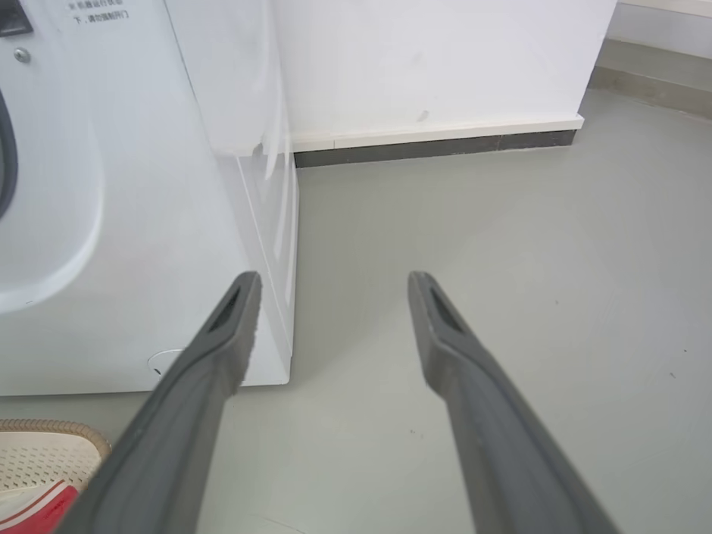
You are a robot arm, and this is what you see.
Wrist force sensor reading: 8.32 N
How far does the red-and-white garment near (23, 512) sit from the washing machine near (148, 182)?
The Euclidean distance from the washing machine near (148, 182) to the red-and-white garment near (23, 512) measures 40.9 cm.
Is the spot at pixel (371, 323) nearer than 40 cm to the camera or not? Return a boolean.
False
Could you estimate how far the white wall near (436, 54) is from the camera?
The distance from the camera to the white wall near (436, 54) is 76.7 cm.
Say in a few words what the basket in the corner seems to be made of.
Perforated plastic
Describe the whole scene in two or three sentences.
A white front-loading washing machine stands on a smooth grey floor beside a white wall with a dark strip along its base. In the lower left corner is part of a light-coloured basket holding something red and white. Two grey gripper fingers reach into view over a mostly bare floor.
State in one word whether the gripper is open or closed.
Open
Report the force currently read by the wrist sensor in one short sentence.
The wrist force sensor reads 8.32 N.
